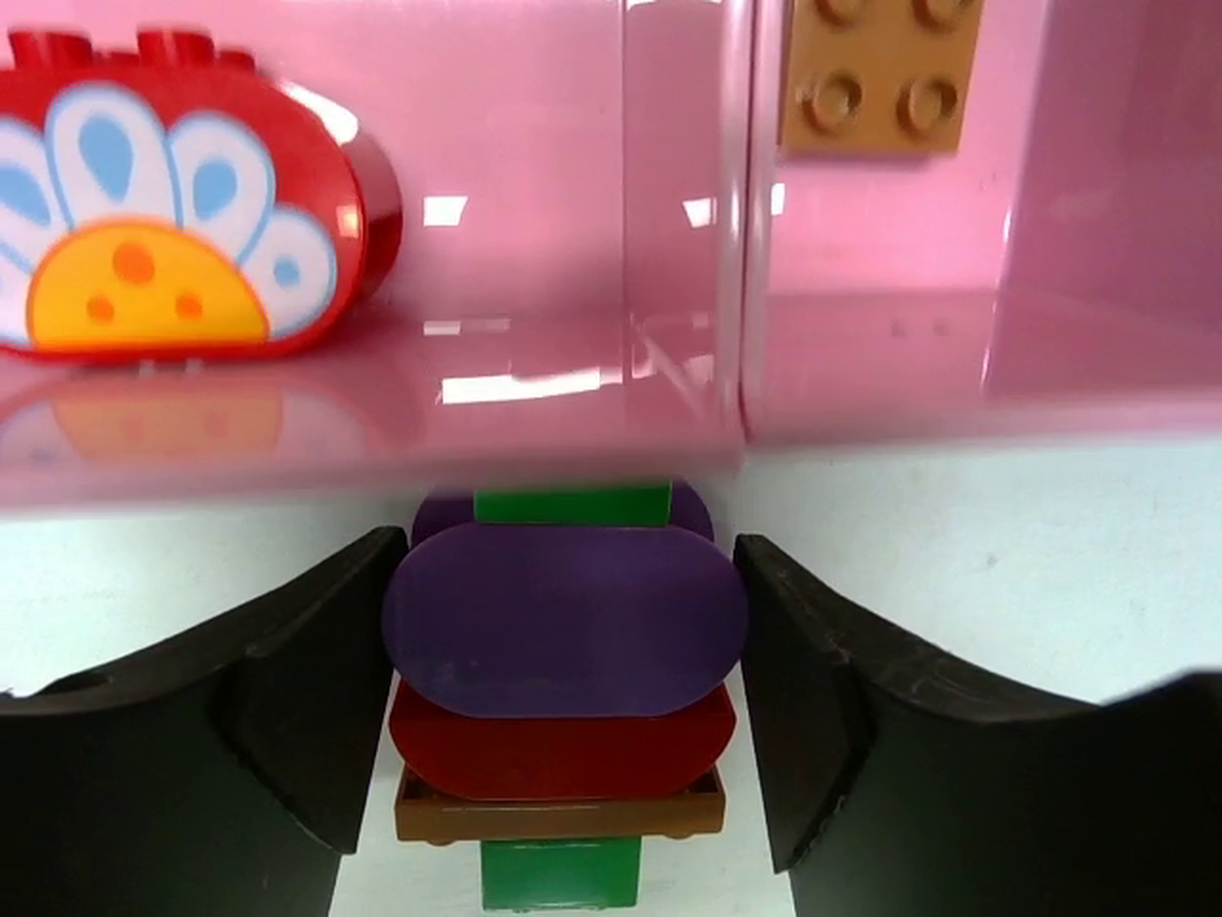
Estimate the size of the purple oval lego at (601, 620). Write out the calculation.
True size ≈ 6.1 cm
Edges: (384, 620), (745, 620)
Apparent size = 745 − 384 = 361 px
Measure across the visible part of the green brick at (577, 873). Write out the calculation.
True size ≈ 3.2 cm
Edges: (481, 876), (638, 872)
Apparent size = √((638 − 481)² + (876 − 872)²) = 157 px
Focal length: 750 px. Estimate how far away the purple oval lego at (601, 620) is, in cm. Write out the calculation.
Distance = focal length × true size / apparent size = 750 × 6.1 / 361 = 12.7 cm
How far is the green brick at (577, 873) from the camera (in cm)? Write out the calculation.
Distance = focal length × true size / apparent size = 750 × 3.2 / 157 = 15.3 cm
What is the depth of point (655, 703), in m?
0.129
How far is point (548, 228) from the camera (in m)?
0.134
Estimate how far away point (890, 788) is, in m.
0.068
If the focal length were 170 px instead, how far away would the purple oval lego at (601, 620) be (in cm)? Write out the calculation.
Distance = focal length × true size / apparent size = 170 × 6.1 / 361 = 2.9 cm
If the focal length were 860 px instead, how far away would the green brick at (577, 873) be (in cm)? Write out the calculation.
Distance = focal length × true size / apparent size = 860 × 3.2 / 157 = 17.5 cm
